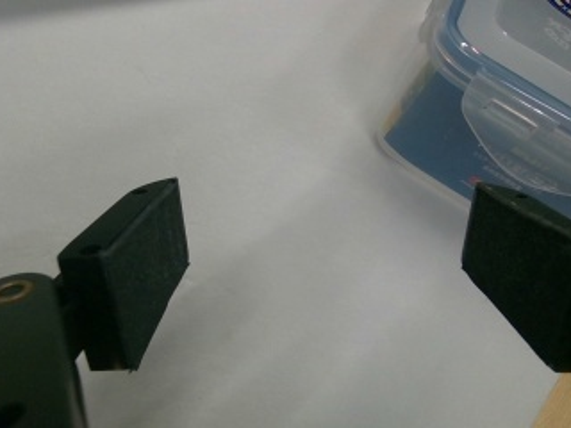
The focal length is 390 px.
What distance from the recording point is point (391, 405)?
135 mm

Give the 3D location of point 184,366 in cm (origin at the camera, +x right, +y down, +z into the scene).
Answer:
(-3.2, 4.9, 12.4)

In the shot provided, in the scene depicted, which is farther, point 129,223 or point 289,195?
point 289,195

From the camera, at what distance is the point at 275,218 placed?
6.32 inches

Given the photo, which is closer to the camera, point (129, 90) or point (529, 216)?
point (529, 216)

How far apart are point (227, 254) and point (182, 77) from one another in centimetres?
9.1

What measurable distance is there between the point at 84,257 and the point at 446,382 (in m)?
0.14

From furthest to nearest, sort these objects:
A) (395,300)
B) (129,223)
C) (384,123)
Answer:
(384,123) > (395,300) > (129,223)

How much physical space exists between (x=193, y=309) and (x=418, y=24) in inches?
9.93

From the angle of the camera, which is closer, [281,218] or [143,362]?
[143,362]

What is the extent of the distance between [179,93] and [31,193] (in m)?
0.07

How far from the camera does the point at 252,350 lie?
13.2 centimetres

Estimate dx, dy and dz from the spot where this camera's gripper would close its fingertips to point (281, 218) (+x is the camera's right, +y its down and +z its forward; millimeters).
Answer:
(-11, 6, 54)

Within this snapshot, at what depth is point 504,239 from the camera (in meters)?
0.09

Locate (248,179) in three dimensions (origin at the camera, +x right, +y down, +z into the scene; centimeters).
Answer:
(-1.5, -1.5, 16.6)

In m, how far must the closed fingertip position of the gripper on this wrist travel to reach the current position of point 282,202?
0.06

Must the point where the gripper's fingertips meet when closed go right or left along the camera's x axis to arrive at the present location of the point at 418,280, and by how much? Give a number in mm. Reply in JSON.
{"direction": "right", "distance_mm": 48}

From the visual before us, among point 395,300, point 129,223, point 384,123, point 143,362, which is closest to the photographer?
point 129,223

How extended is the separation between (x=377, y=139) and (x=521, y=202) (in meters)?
0.12

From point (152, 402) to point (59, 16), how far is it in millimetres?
170

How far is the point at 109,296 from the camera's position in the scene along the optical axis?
0.234 feet

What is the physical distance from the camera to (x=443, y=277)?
0.552 feet

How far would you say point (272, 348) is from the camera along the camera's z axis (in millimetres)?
134

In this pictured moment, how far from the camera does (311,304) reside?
14.6 centimetres

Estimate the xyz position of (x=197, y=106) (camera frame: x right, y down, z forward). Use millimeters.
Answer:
(-40, -49, 177)

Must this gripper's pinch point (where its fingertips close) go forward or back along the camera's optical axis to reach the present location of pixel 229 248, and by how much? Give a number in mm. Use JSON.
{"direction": "forward", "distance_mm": 40}

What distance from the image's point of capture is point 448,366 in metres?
0.15
